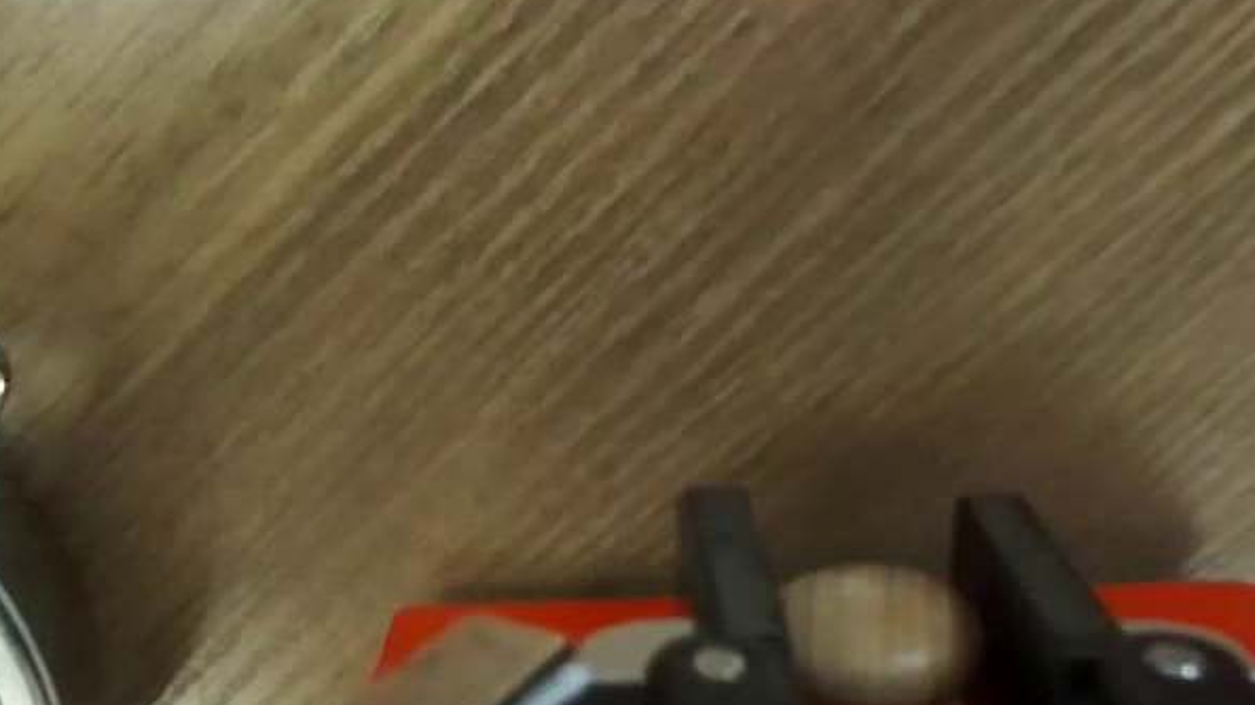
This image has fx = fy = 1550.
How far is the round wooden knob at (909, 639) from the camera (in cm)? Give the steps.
Actual size ≈ 1.7 cm
Edge pixels: (792, 639), (978, 639)
Size in the image = 978 - 792 = 186 px
Depth = focal length * actual size / size in the image = 1550 * 1.7 / 186 = 14.2 cm
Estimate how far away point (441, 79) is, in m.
0.20
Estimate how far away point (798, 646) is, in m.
0.14
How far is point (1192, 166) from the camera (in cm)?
19.6
